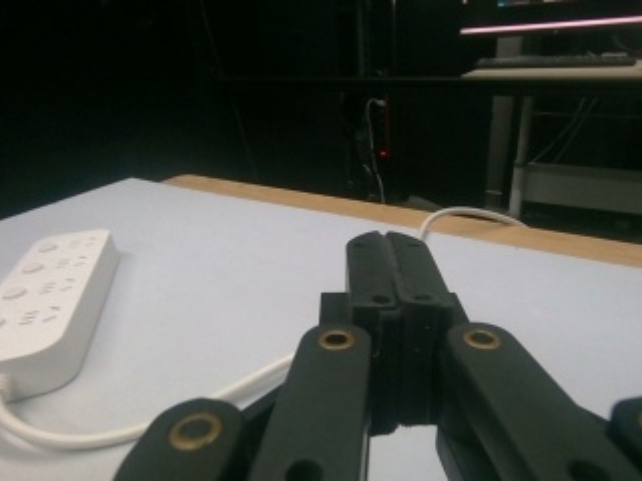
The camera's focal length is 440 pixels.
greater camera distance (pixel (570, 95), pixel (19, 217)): pixel (570, 95)
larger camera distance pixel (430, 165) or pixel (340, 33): pixel (430, 165)
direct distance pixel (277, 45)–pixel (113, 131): 0.8 m
